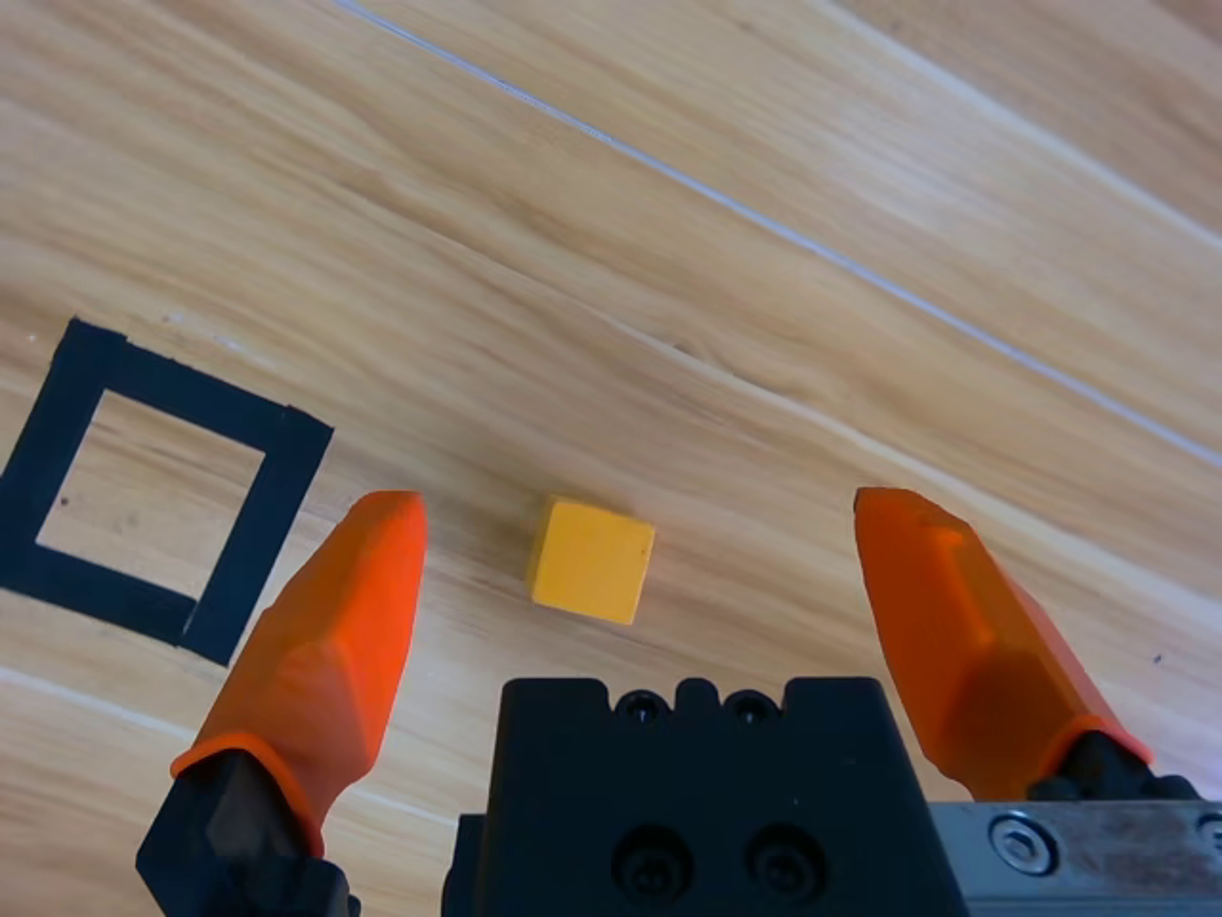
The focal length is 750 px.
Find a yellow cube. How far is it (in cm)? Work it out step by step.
Pixel: (589, 558)
Edge pixels: (532, 546), (644, 573)
Apparent size = √((644 - 532)² + (573 - 546)²) = 115 px
True size ≈ 4.2 cm
Distance from the camera = focal length · true size / apparent size = 750 · 4.2 / 115 = 27.4 cm
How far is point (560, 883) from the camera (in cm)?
6.3
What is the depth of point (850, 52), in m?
0.326
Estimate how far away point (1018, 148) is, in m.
0.342
